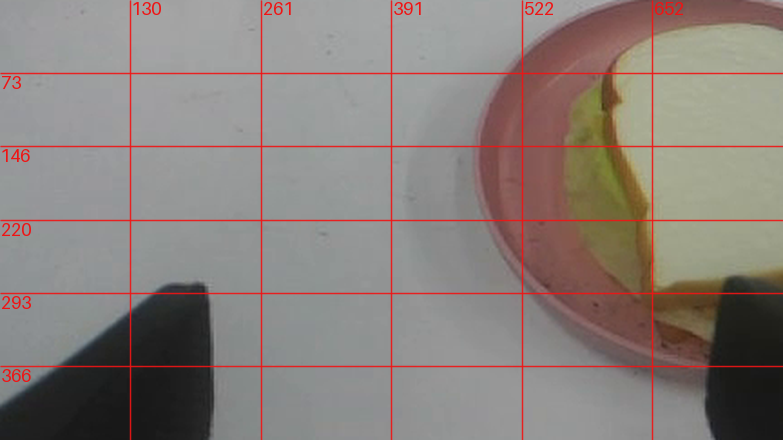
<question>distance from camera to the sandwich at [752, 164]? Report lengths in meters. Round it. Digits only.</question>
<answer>0.37</answer>
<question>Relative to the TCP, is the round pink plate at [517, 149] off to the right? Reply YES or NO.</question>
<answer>YES</answer>
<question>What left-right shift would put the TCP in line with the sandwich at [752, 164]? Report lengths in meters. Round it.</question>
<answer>0.13 right</answer>
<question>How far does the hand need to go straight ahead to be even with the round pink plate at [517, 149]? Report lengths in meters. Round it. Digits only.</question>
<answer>0.31</answer>
